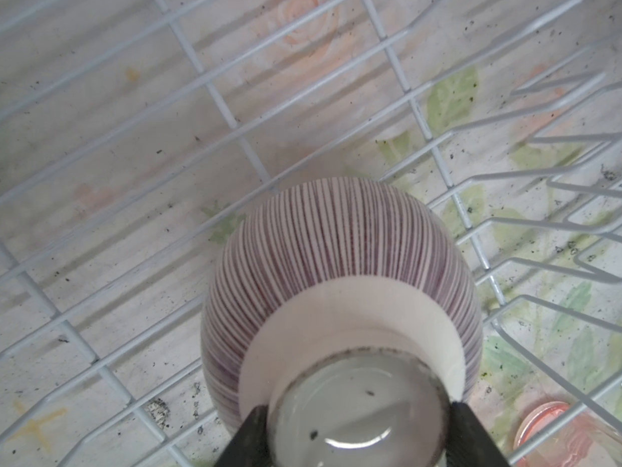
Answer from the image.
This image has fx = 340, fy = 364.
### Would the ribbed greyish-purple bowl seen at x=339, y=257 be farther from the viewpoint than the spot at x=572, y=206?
No

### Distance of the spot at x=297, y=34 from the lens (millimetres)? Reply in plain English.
The spot at x=297, y=34 sits 179 millimeters from the camera.

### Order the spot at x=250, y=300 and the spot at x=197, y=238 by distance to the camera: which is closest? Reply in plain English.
For the spot at x=250, y=300 versus the spot at x=197, y=238, closer to the camera is the spot at x=250, y=300.

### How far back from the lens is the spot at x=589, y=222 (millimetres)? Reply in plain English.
In this image, the depth of the spot at x=589, y=222 is roughly 206 millimeters.

